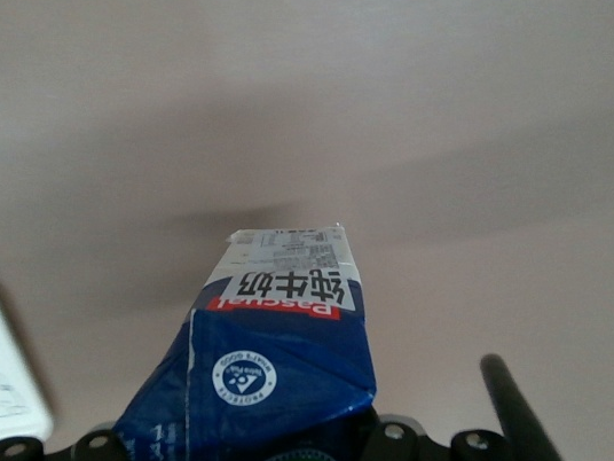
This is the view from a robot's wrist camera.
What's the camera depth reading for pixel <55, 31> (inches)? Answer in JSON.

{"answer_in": 14.6}

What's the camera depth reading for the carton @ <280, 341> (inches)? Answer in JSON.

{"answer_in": 5.2}

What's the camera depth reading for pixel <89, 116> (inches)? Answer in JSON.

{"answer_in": 15.6}

